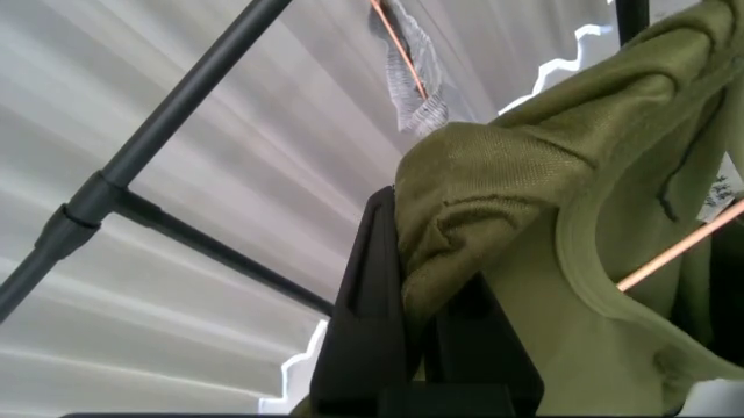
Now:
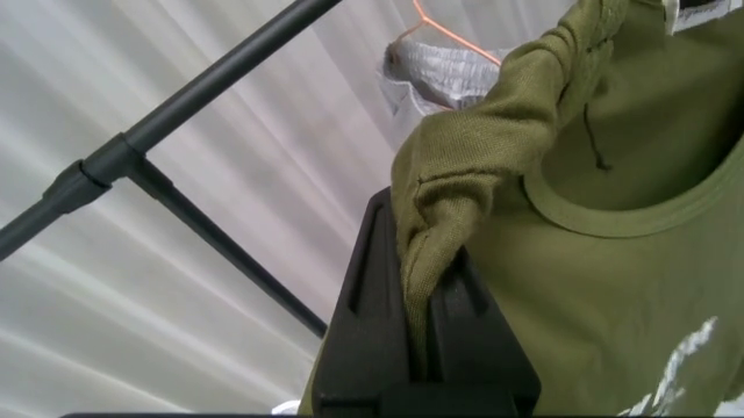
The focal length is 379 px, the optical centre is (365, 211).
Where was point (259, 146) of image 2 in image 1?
[224, 125]
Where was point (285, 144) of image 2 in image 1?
[250, 118]
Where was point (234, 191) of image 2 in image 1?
[206, 173]
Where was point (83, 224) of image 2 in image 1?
hidden
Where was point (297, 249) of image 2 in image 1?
[280, 219]
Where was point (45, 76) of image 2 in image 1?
out of view
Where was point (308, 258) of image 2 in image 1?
[292, 226]
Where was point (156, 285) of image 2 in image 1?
[148, 277]
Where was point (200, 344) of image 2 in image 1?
[203, 323]
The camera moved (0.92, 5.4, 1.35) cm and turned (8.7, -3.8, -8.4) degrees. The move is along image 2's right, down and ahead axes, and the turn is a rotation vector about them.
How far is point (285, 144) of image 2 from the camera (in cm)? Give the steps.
Match in image 1: (250, 118)
Lens distortion: small
Without the rotation = (250, 118) rotated by (-8.7, 3.8, 8.4) degrees = (290, 165)
Disparity in y = 165 - 144 = 21 px
Pixels from centre = 165 - 211 = -46 px
Depth = (focal length × move down - pixels from centre × move ahead) / disparity = (379 × 5.4 - (-46) × 1.35) / 21 = (2046.6 - (-62.1)) / 21 = 2108.7 / 21 = 100.4 cm
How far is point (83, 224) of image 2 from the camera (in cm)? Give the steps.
Match in image 1: hidden, so can't triangulate
Estimated depth ≈ 87.2 cm
